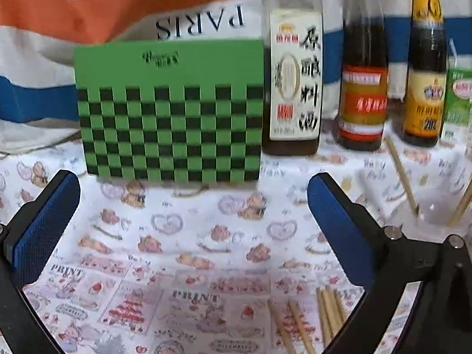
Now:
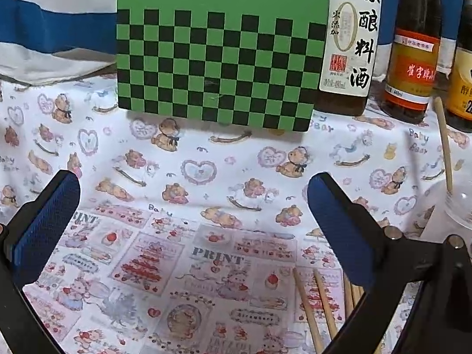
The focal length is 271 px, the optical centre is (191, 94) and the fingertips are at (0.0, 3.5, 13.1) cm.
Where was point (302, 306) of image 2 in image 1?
[279, 333]
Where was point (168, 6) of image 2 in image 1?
[119, 84]
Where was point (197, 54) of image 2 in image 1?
[149, 125]
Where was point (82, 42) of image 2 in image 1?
[50, 112]
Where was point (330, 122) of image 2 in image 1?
[283, 167]
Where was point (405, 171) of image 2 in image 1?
[366, 197]
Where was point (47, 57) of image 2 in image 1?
[21, 127]
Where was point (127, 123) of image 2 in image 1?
[97, 186]
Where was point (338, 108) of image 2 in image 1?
[291, 151]
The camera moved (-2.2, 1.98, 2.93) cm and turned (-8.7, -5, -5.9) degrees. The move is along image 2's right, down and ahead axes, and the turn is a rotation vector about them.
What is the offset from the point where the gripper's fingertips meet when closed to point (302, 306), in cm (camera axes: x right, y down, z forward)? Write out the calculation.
Same point in image 1: (279, 333)
Lens distortion: too large to triangulate
Depth by eye ~ 17.6 cm
Right of the camera ~ 10.3 cm
Down from the camera ~ 19.6 cm
Offset = (right, down, depth) - fingertips = (10.3, 19.6, 17.6) - (0.0, 3.5, 13.1) = (10.3, 16.1, 4.5) cm
Would closing now pinch that exact spot? no
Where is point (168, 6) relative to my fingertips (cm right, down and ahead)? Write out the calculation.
Same point in image 1: (119, 84)
Lens distortion: too large to triangulate
Depth by eye ~ 20.8 cm
Right of the camera ~ -1.8 cm
Down from the camera ~ -7.0 cm
Offset = (right, down, depth) - fingertips = (-1.8, -7.0, 20.8) - (0.0, 3.5, 13.1) = (-1.8, -10.5, 7.7) cm
Would closing now pinch that exact spot? no
